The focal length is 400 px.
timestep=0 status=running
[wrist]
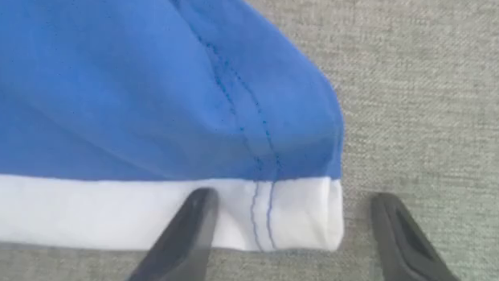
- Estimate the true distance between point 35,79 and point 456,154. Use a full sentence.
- Point 35,79 and point 456,154 are 9.9 centimetres apart.
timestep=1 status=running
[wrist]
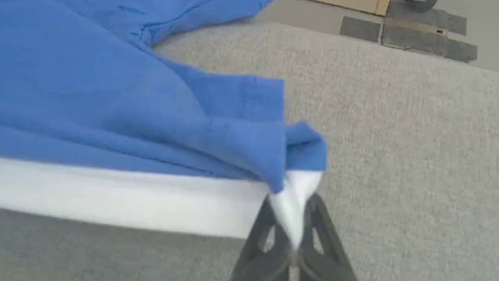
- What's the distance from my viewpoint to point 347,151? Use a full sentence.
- In this image, the depth of point 347,151 is roughly 18.9 centimetres.
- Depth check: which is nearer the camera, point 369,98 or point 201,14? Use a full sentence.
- Of point 201,14 and point 369,98, the one nearer the lens is point 369,98.
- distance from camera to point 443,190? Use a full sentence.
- The scene depth at point 443,190 is 17.6 centimetres.
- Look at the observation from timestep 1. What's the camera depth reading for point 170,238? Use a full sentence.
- The estimated depth of point 170,238 from the camera is 16.7 centimetres.
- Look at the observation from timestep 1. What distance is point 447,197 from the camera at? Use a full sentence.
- From the lens, point 447,197 is about 17.4 centimetres away.
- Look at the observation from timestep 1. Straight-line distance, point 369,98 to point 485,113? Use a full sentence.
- Point 369,98 and point 485,113 are 6.2 centimetres apart.
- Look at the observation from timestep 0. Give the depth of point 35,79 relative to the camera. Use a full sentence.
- As far as I can tell, point 35,79 is 9.2 centimetres from the camera.
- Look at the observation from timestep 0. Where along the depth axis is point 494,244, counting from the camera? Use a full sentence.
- The depth of point 494,244 is 8.9 centimetres.
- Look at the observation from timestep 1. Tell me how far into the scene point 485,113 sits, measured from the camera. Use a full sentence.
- In camera coordinates, point 485,113 has a depth of 20.3 centimetres.
